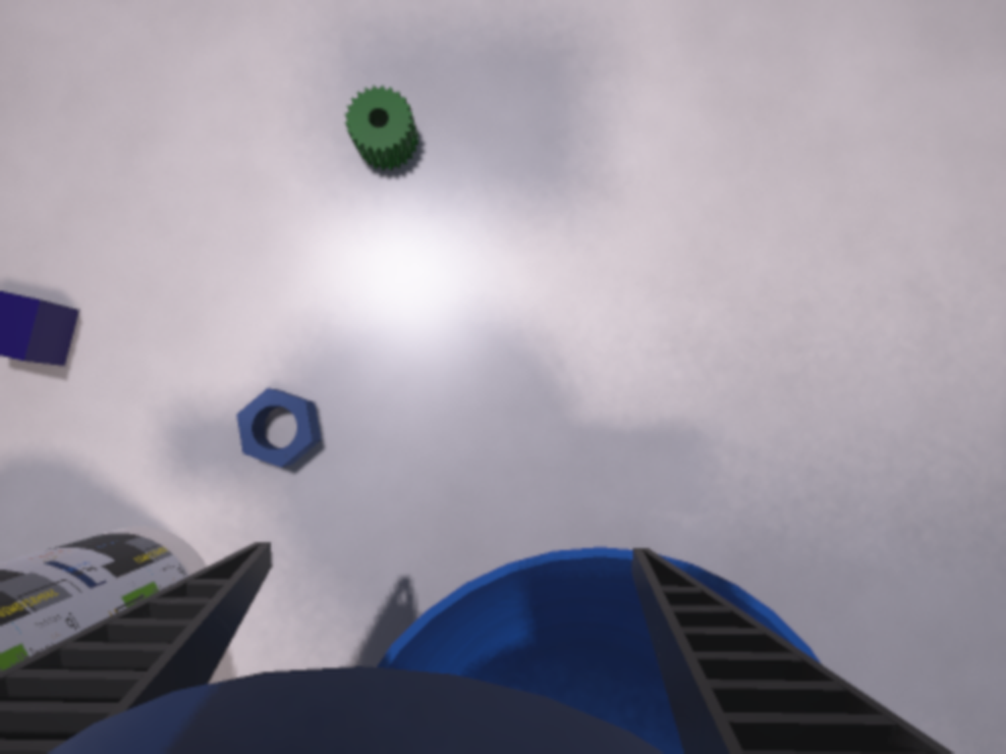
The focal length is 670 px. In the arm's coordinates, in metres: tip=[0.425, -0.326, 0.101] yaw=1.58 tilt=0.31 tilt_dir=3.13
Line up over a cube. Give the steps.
Cube: at (36, 328)
Where the gripper would land: (472, 496)
Gap right in the picture ≈ -0.156 m
Gap up in the picture ≈ 0.059 m
Picture right, in the arm's axes = (cos(yaw), sin(yaw)) = (cos(1.58), sin(1.58)) = (-0.009, 1.000)
Picture up, in the arm's axes = (-sin(yaw), cos(yaw)) = (-1.000, -0.009)
Move = gap right × picture right + gap up × picture up = -0.156 × (-0.009, 1.000) + 0.059 × (-1.000, -0.009) = (-0.058, -0.157) m
New position = tip + move = (0.425, -0.326) + (-0.058, -0.157) = (0.367, -0.483) m
Length of the move = √((-0.058)² + (-0.157)²) = 0.167 m
Lined up before moving (within 0.02 m)? 0.167 ≥ 0.02, so no
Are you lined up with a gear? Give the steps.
Gear: at (388, 140)
Where the gripper would land: (472, 496)
Gap right in the picture ≈ -0.033 m
Gap up in the picture ≈ 0.131 m
Picture right, in the arm's axes = (cos(yaw), sin(yaw)) = (cos(1.58), sin(1.58)) = (-0.009, 1.000)
Picture up, in the arm's axes = (-sin(yaw), cos(yaw)) = (-1.000, -0.009)
Move = gap right × picture right + gap up × picture up = -0.033 × (-0.009, 1.000) + 0.131 × (-1.000, -0.009) = (-0.131, -0.034) m
New position = tip + move = (0.425, -0.326) + (-0.131, -0.034) = (0.294, -0.360) m
Length of the move = √((-0.131)² + (-0.034)²) = 0.135 m
Lined up (within 0.02 m)? 0.135 ≥ 0.02, so no
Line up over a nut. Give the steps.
Nut: at (256, 427)
Where the gripper would land: (472, 496)
Gap right in the picture ≈ -0.081 m
Gap up in the picture ≈ 0.026 m
Picture right, in the arm's axes = (cos(yaw), sin(yaw)) = (cos(1.58), sin(1.58)) = (-0.009, 1.000)
Picture up, in the arm's axes = (-sin(yaw), cos(yaw)) = (-1.000, -0.009)
Move = gap right × picture right + gap up × picture up = -0.081 × (-0.009, 1.000) + 0.026 × (-1.000, -0.009) = (-0.025, -0.081) m
New position = tip + move = (0.425, -0.326) + (-0.025, -0.081) = (0.400, -0.407) m
Length of the move = √((-0.025)² + (-0.081)²) = 0.085 m
Lined up before moving (within 0.02 m)? 0.085 ≥ 0.02, so no
